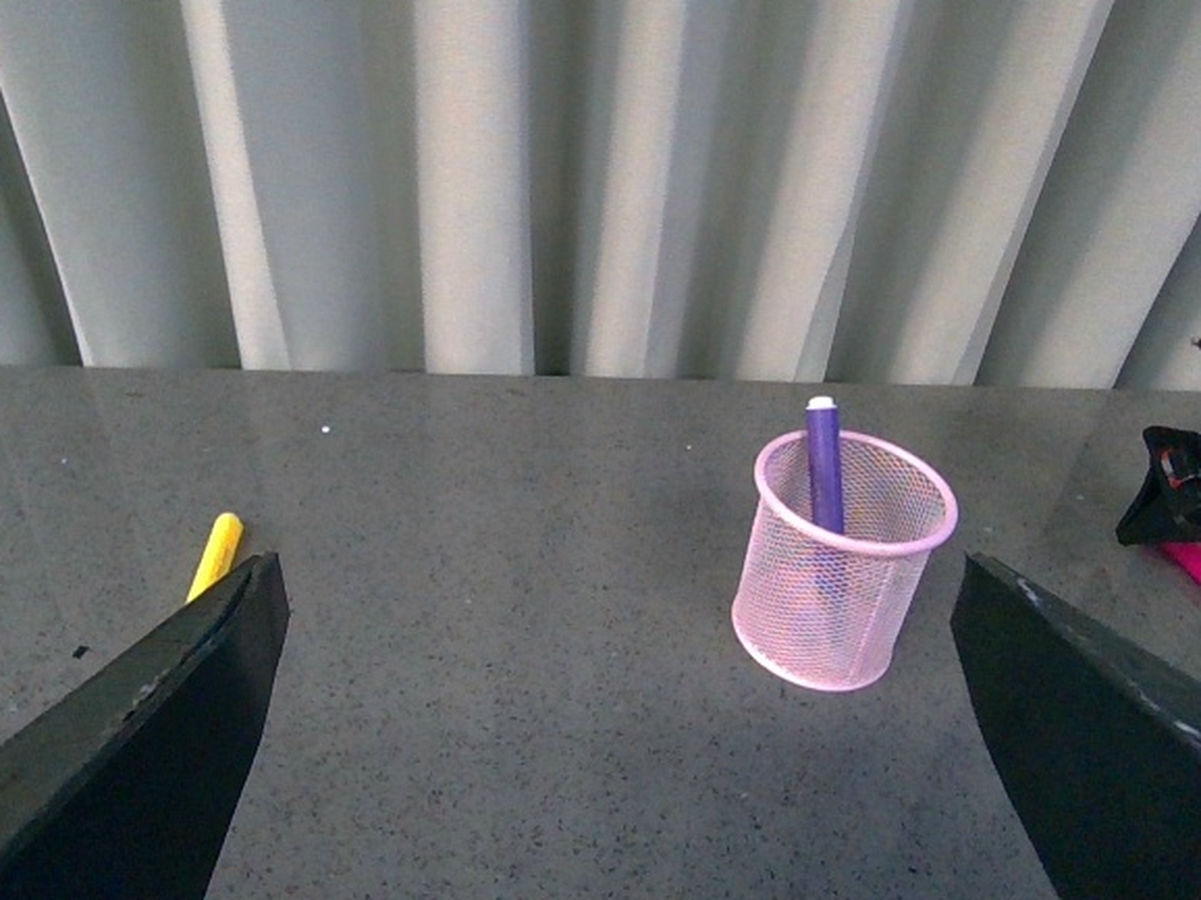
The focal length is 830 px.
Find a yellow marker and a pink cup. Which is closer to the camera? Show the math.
Yellow marker: at (215, 553), depth ≈ 45.4 cm
Pink cup: at (848, 564), depth ≈ 35.4 cm
Compare the depths: 35.4 < 45.4
Closer: pink cup
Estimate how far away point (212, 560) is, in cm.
44.9
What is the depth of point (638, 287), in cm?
62.7
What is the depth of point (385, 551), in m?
0.477
